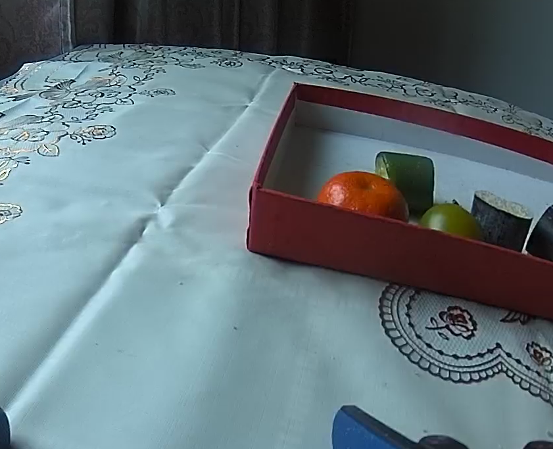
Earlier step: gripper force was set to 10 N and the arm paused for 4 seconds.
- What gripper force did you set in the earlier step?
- 10 N
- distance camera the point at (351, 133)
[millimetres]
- Approx. 373 mm
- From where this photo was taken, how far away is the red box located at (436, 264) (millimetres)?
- Approx. 212 mm
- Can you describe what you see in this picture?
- An open red box with a white interior sits on a pale, floral-patterned tablecloth, holding an orange fruit, a small round green item and some cut pieces of dark-skinned and green produce, with blue parts showing at the bottom edge.
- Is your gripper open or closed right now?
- It looks open
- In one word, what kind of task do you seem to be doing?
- Sorting
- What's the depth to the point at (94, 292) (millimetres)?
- Approx. 193 mm
